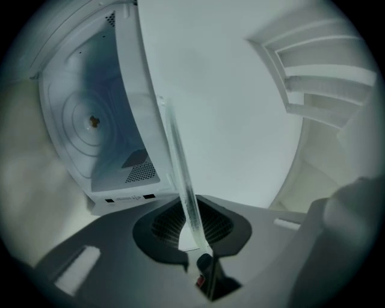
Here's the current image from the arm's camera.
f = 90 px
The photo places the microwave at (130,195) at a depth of 144 millimeters.
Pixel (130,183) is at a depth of 144 millimeters.
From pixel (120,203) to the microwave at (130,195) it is 44 millimeters.
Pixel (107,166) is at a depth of 199 millimeters.
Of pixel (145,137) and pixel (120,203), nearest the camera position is pixel (145,137).
